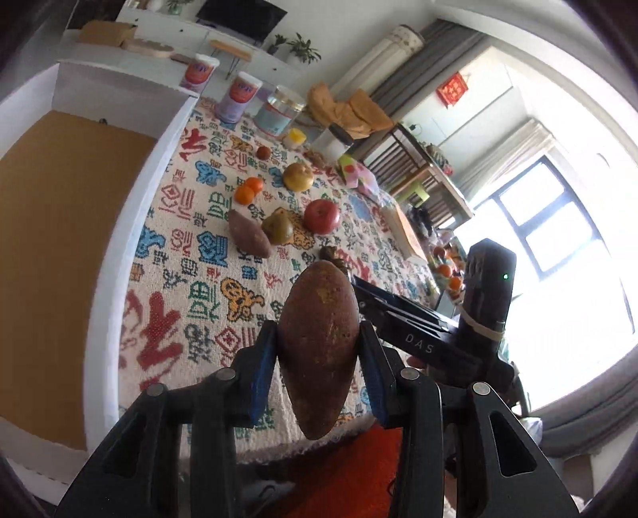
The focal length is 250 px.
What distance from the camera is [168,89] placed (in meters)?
0.255

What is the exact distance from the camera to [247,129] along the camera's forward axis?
1.730 ft

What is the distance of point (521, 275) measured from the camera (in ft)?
7.872

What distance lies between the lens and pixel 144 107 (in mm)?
261

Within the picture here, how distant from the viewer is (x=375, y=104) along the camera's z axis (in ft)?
7.200

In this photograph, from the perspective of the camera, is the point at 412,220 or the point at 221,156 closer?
the point at 221,156

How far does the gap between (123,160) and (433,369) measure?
1.481ft

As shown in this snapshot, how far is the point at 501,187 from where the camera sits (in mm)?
2802

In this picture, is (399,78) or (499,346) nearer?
(499,346)

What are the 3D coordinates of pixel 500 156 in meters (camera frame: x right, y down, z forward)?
(2.668, -1.551, 2.572)

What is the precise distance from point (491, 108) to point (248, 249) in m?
3.604

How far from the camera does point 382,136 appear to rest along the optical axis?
2.374m

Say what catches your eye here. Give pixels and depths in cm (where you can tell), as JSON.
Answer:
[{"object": "brown floor", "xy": [72, 259]}, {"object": "reddish-brown sweet potato", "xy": [319, 351], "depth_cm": 10.6}]

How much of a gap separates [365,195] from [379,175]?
6.075 feet

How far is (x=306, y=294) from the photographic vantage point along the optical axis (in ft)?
0.386

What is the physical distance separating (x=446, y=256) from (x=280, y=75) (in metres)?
2.594

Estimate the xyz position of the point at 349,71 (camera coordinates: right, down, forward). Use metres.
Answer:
(0.392, -2.274, 2.247)

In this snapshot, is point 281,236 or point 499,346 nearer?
point 499,346
